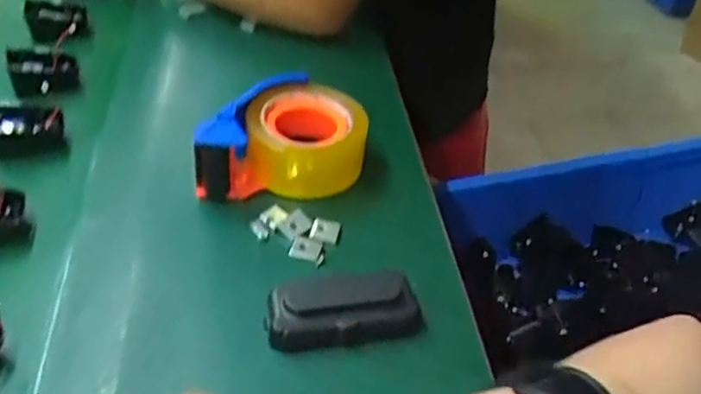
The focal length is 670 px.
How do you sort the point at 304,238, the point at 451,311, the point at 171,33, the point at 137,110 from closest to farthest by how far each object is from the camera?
the point at 304,238 < the point at 451,311 < the point at 137,110 < the point at 171,33

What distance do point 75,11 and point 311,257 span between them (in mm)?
446

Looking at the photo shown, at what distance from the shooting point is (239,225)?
0.539 m

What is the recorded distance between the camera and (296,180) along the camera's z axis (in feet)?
1.877

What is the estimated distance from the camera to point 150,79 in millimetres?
764

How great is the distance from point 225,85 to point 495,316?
1.448 feet

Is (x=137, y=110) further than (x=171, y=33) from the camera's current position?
No

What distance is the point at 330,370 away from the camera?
0.473 meters

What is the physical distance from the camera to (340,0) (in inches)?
25.79

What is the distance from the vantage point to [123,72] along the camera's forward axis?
2.536 feet

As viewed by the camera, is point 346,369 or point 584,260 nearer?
point 346,369

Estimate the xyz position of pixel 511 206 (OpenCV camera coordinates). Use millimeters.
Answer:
(228, 14, 941)

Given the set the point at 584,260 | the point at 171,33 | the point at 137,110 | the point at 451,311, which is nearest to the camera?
the point at 451,311

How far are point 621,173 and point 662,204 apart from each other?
0.426 ft

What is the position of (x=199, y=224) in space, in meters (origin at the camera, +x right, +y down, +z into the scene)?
(-0.126, 0.023, 0.556)

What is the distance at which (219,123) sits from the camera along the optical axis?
53.5 cm

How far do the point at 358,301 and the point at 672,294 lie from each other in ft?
2.017

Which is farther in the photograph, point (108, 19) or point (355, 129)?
point (108, 19)

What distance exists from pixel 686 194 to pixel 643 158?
14.9 centimetres

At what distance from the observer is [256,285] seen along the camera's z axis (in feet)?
1.667

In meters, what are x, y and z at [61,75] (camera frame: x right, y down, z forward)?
(-0.293, -0.123, 0.676)

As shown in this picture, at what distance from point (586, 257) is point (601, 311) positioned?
0.111m

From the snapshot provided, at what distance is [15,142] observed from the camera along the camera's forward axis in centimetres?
61.3
